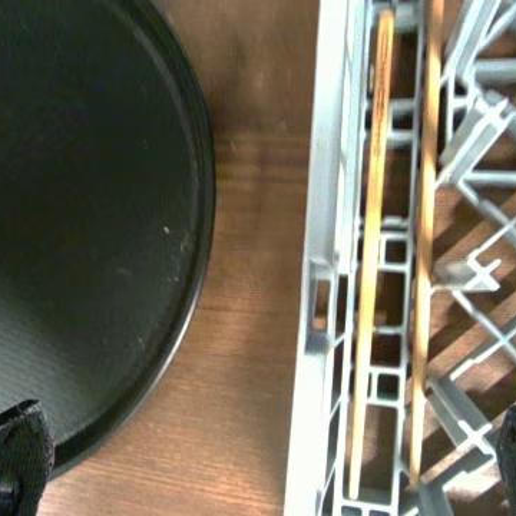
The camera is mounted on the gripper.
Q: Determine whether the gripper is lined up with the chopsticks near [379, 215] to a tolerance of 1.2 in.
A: No.
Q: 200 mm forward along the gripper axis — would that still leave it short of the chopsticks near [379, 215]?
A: No.
